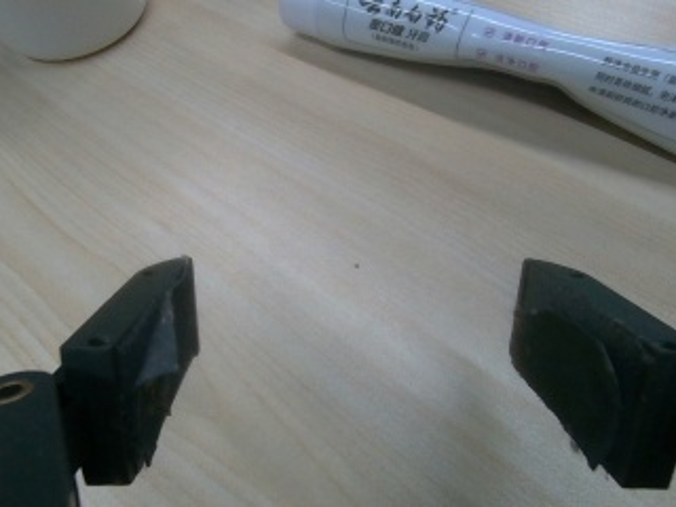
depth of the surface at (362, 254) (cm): 14.9
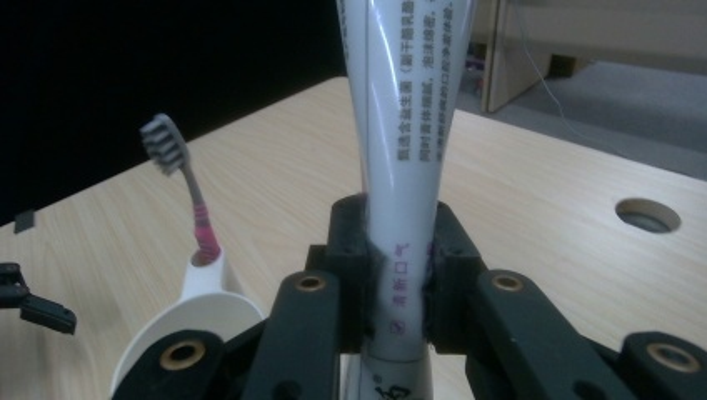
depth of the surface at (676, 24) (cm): 115.0
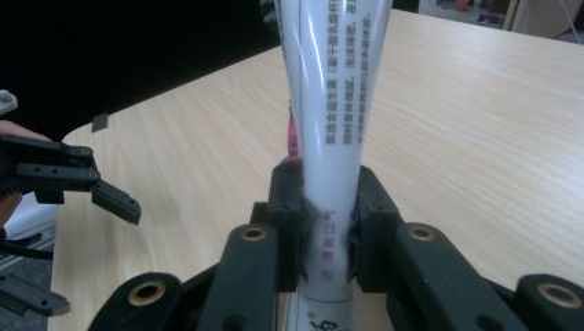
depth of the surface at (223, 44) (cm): 54.0
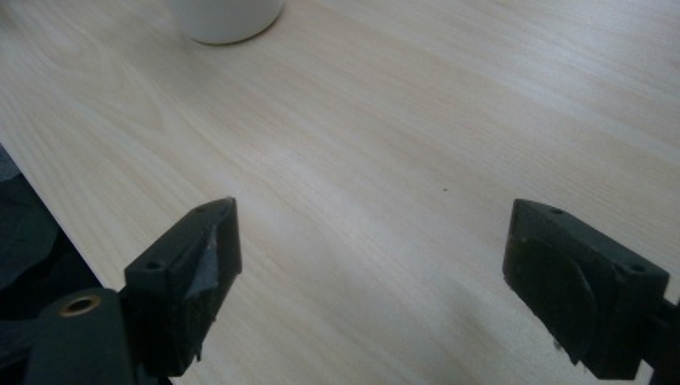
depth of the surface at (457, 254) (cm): 14.1
